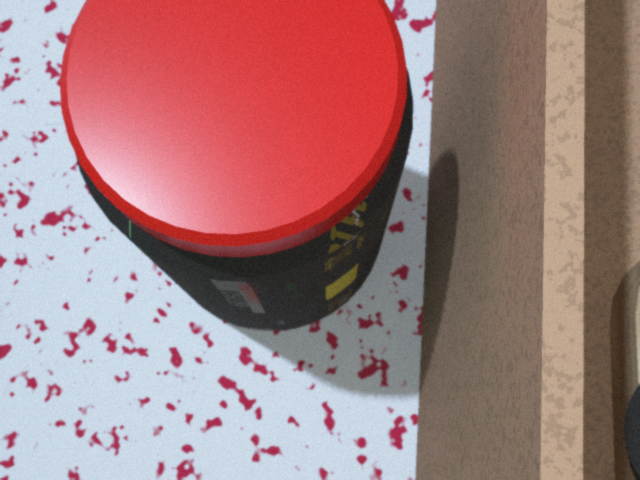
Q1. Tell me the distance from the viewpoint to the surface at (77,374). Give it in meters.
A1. 0.291

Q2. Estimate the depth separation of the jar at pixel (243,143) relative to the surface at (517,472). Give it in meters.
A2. 0.035

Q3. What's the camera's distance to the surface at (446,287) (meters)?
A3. 0.234

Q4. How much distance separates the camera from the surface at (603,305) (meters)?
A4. 0.291

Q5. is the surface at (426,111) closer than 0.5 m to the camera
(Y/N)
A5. Y

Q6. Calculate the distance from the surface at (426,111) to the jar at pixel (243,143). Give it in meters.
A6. 0.153

